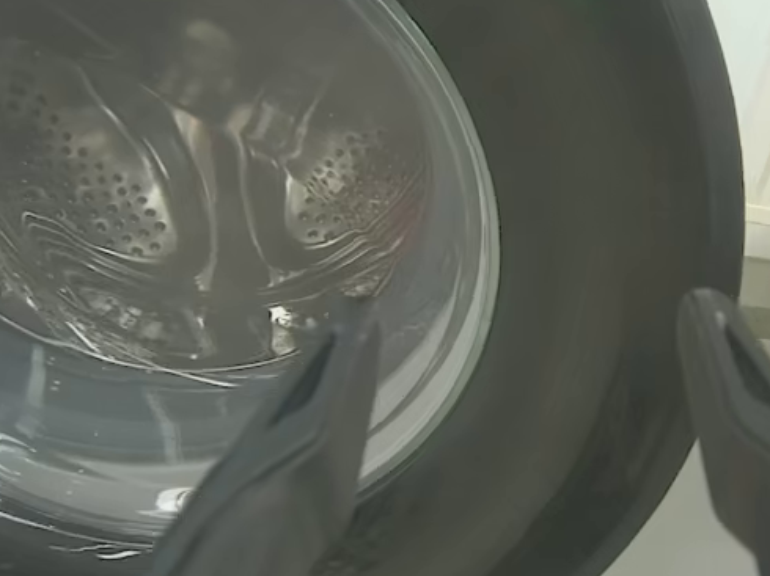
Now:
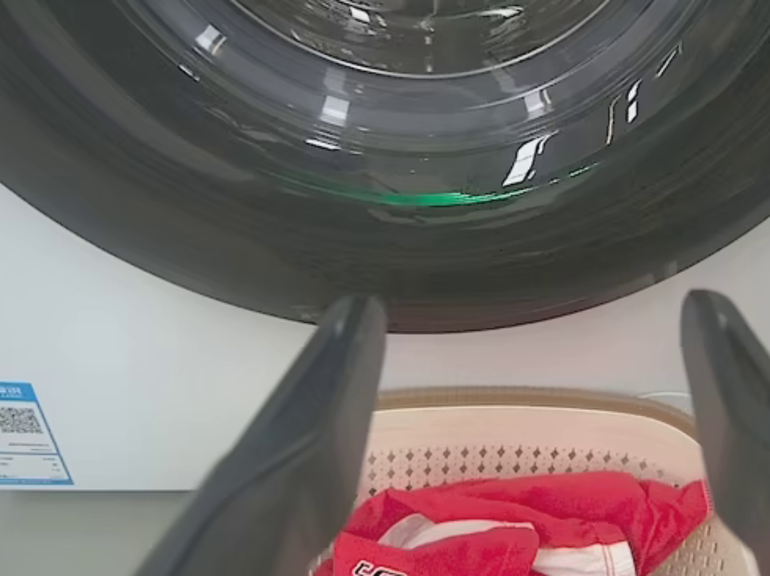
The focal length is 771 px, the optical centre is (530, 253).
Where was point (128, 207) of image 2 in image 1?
out of view
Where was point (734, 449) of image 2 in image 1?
on the gripper
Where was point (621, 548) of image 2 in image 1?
out of view
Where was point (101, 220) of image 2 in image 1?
out of view
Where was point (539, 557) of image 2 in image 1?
out of view
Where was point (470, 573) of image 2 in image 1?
out of view
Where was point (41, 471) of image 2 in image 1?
out of view
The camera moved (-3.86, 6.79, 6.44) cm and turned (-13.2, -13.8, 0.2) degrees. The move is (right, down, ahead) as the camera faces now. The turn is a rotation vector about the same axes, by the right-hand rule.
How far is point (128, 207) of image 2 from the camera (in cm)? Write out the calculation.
Same point in image 1: out of view, so can't triangulate
Depth ≈ 38.4 cm
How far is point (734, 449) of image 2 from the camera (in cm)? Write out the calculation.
Same point in image 1: it moves with the camera, so can't triangulate
Depth ≈ 8.3 cm
